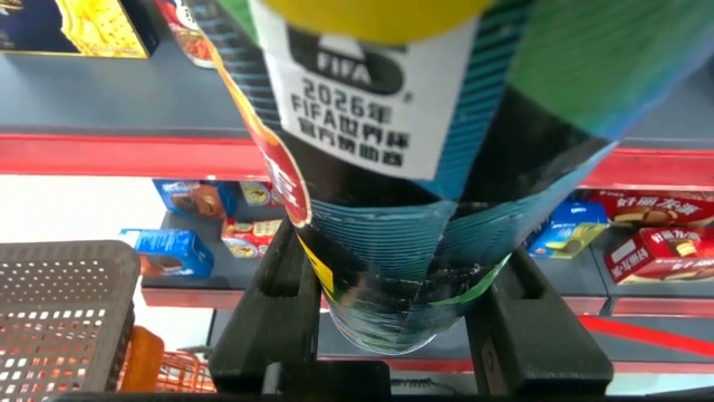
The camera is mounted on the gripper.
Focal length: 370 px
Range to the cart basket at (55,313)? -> 0.35 m
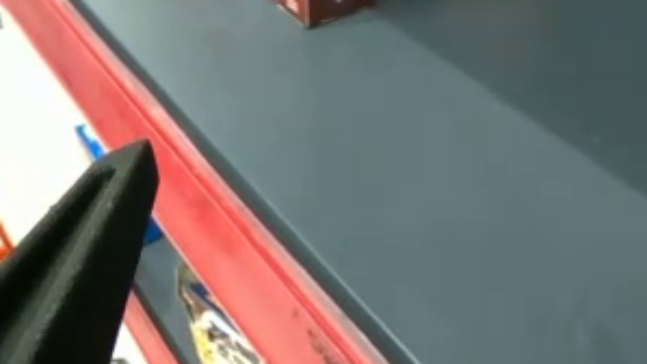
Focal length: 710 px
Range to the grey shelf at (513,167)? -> 0.30 m
